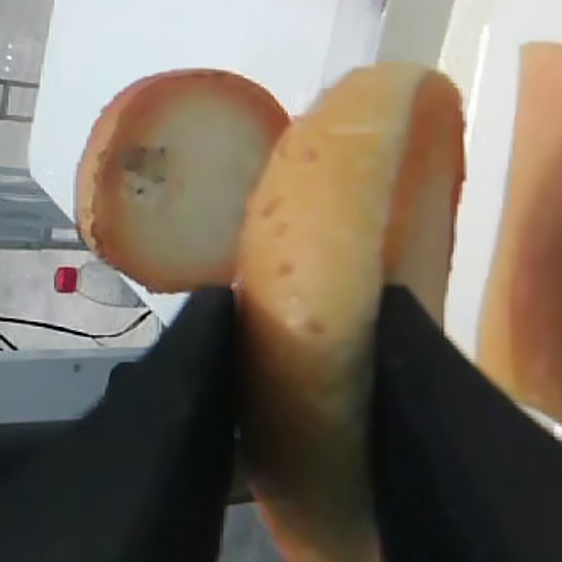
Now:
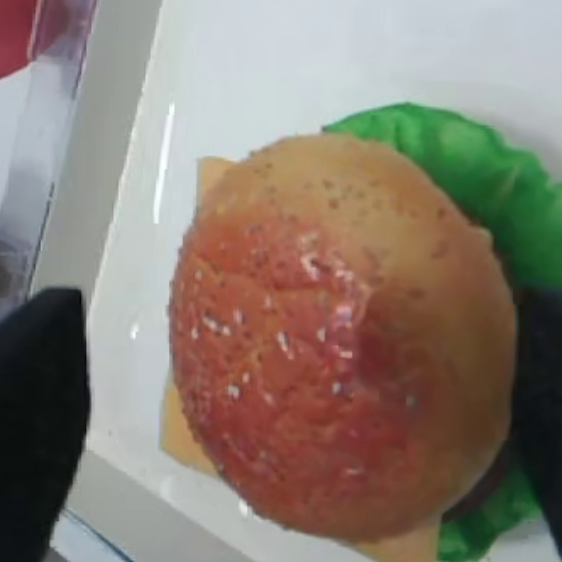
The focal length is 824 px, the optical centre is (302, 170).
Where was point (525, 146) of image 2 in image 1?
out of view
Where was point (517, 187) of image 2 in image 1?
out of view
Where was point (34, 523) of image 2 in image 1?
on the gripper
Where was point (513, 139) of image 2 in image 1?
out of view
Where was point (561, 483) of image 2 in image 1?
on the gripper
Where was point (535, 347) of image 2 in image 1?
on the gripper
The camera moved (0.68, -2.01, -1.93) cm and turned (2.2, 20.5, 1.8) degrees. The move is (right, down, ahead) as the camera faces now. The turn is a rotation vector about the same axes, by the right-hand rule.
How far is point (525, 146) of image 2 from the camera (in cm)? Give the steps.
In image 1: out of view, so can't triangulate
Depth ≈ 23.4 cm
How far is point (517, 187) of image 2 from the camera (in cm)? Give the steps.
In image 1: out of view, so can't triangulate
Depth ≈ 21.0 cm
